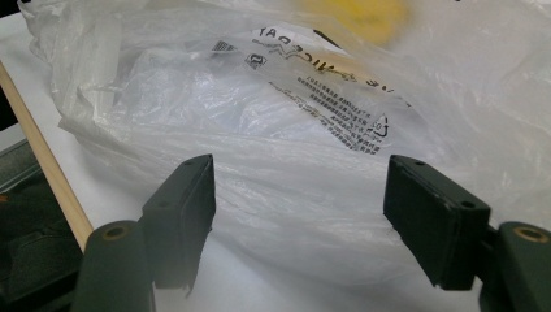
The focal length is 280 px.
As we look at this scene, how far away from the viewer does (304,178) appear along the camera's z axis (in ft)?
0.555

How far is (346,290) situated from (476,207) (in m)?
0.086

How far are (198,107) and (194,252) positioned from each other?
159 mm

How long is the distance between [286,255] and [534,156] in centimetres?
16.0

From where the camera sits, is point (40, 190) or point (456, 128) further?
point (40, 190)

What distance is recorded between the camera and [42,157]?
22.0 cm

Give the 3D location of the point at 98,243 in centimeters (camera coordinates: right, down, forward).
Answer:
(-3.8, 1.9, 6.0)

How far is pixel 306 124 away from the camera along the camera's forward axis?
0.198 meters

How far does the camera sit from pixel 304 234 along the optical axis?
151 millimetres

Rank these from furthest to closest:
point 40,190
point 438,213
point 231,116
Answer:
1. point 40,190
2. point 231,116
3. point 438,213

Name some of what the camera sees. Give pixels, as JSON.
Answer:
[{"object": "bag", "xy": [311, 143]}]

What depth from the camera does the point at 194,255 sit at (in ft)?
0.250

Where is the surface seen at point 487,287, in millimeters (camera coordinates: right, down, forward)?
(49, 30, 64)

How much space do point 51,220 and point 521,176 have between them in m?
0.372

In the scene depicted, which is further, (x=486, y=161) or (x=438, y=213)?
(x=486, y=161)

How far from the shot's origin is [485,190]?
0.161m

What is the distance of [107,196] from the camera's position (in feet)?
0.610

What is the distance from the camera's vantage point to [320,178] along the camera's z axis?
0.168 m
